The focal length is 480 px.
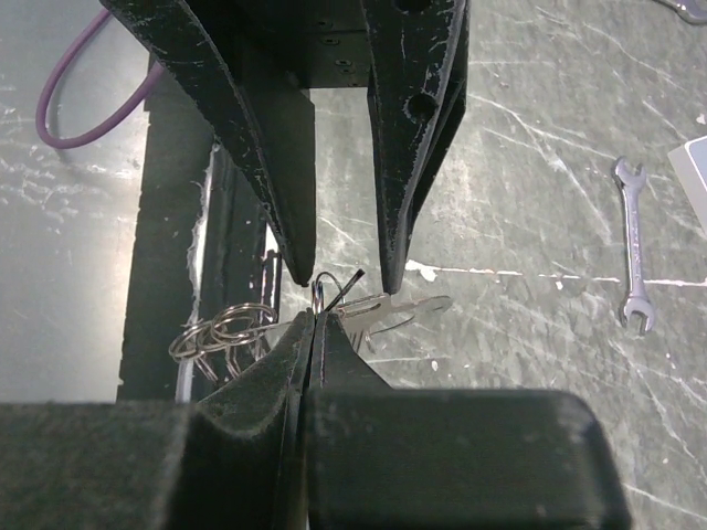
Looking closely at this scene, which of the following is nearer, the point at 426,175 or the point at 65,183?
the point at 426,175

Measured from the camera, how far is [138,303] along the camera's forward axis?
1.231ft

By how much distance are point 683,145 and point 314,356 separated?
0.525m

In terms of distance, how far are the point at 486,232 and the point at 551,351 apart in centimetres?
12.1

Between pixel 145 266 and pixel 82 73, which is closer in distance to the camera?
pixel 145 266

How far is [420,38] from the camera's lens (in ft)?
0.350

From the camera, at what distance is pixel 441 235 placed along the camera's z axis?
43.7cm

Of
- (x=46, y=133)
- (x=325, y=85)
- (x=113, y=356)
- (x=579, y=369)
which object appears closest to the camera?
(x=325, y=85)

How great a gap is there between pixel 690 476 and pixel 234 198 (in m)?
0.471

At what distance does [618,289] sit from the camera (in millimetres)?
457

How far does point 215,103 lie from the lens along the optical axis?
0.133 meters

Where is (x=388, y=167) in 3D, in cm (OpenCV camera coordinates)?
(1.0, -2.8, 14.0)

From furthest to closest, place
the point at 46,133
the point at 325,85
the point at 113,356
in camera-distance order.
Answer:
the point at 46,133
the point at 113,356
the point at 325,85

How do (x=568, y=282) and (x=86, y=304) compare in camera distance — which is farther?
(x=568, y=282)

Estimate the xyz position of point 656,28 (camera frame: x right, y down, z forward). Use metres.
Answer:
(0.333, -0.260, 0.531)

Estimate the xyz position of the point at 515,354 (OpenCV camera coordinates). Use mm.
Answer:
(142, 79, 426)

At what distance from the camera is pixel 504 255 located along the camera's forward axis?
443mm

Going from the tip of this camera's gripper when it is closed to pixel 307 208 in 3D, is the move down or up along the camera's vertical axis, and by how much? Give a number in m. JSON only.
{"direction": "up", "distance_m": 0.040}

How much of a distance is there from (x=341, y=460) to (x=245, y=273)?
0.378 meters

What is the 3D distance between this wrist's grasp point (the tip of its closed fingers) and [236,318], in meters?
0.255

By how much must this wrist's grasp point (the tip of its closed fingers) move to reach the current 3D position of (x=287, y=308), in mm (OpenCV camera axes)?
(-45, 18, 250)

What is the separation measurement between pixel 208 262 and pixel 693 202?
47.5cm

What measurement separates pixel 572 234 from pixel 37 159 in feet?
1.572

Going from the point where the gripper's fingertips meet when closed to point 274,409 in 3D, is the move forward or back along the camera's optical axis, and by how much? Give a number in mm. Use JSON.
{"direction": "back", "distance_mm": 76}

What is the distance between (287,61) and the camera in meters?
0.162

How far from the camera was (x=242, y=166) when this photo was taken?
15.1 cm

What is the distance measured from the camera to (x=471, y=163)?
45.6 centimetres
